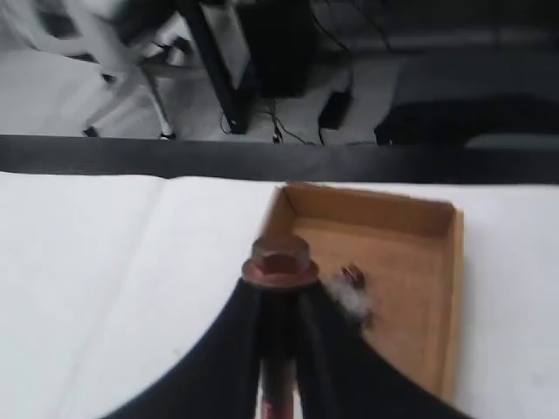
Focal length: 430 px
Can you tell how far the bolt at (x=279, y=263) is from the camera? 10.8 centimetres.
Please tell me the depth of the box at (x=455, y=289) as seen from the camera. 30.0 centimetres.
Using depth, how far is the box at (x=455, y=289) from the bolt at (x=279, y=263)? 23.2 centimetres.
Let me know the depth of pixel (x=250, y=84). 167.7 centimetres.
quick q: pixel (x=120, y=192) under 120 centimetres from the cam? Yep.
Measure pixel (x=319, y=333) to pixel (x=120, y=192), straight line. 43.6 centimetres.
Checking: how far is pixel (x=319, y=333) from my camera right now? 8.7 centimetres.
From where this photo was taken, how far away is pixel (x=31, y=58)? 231.0 centimetres.
